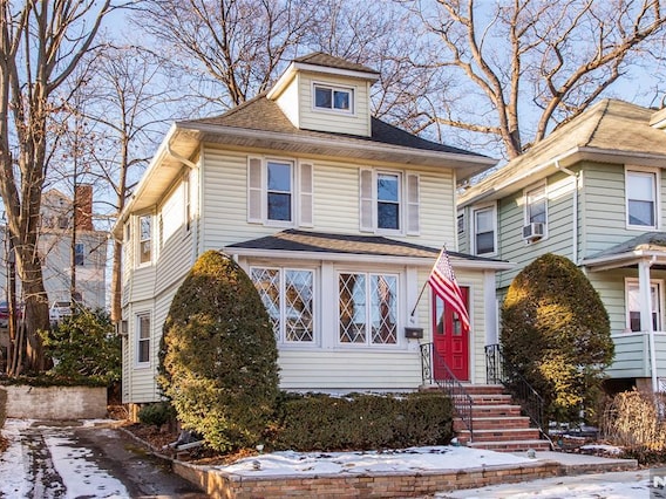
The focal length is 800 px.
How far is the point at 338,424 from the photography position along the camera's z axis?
41.8 ft

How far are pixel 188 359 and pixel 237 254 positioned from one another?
2.76m

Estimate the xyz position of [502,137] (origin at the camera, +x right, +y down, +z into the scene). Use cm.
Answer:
(638, -421, 2994)

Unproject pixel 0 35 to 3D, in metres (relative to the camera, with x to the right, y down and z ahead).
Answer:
(-9.84, -6.34, 23.86)

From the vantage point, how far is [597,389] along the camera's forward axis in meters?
14.0

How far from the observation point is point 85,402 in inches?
879

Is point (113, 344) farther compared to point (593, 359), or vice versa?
point (113, 344)

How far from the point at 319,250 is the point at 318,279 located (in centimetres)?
63

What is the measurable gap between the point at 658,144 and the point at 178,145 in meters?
11.7

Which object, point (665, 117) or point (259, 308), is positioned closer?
point (259, 308)

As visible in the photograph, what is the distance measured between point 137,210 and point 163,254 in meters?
2.38

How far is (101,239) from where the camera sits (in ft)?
108

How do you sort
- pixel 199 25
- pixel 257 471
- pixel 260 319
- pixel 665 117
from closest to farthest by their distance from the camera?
1. pixel 257 471
2. pixel 260 319
3. pixel 665 117
4. pixel 199 25

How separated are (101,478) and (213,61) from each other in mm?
20771

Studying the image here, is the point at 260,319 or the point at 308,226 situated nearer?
the point at 260,319

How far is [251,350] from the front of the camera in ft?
41.0

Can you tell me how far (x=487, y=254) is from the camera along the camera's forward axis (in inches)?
884

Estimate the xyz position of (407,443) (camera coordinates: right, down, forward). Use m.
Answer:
(1.22, 3.19, 13.09)

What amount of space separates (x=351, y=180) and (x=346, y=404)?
18.6 feet

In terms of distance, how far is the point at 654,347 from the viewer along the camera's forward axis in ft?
56.3

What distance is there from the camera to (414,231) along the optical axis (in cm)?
1716

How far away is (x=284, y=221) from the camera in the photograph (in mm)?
16305

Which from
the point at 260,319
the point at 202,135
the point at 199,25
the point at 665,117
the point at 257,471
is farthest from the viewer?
the point at 199,25
